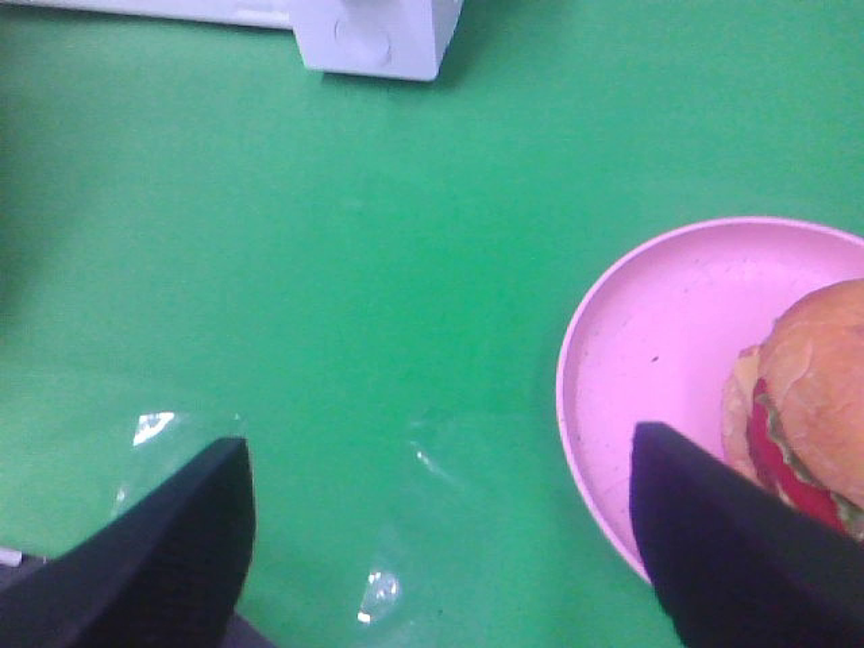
Prompt: For the pink plate located at (662, 351), what's the left/right correction for the gripper?
Response: 12.6 cm to the right.

Prompt: Is the gripper going to be short of the burger located at (806, 404) even after moving 9 cm in the direction it points? Answer yes or no.
Response: Yes.

Prompt: Is the burger located at (806, 404) leftwards compared to the claw? Answer yes or no.
Response: No.

Prompt: Would the hand remain short of the pink plate located at (662, 351) following a 9 cm forward move along its axis? Answer yes or no.
Response: Yes.

